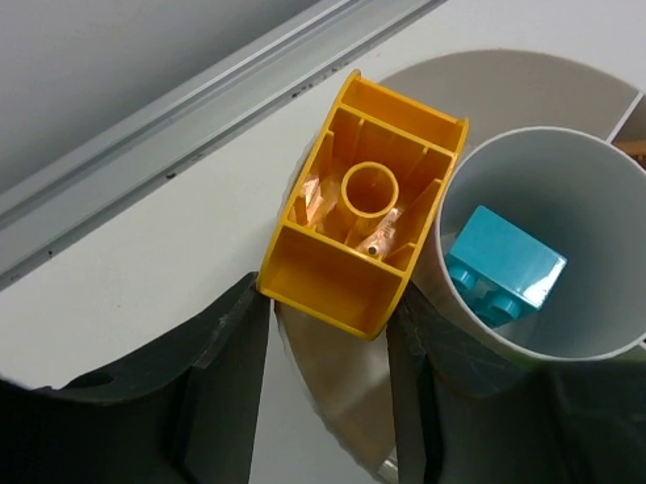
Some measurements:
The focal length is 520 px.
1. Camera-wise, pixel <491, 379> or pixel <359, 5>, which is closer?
Pixel <491, 379>.
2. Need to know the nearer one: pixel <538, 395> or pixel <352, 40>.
Pixel <538, 395>.
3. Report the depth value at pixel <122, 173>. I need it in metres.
Approx. 0.281 m.
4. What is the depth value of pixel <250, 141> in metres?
Approx. 0.266 m.
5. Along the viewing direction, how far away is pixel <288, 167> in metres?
Approx. 0.261 m.
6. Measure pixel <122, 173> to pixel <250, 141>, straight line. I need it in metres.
Approx. 0.074 m.
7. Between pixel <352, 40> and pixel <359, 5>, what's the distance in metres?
Approx. 0.026 m.
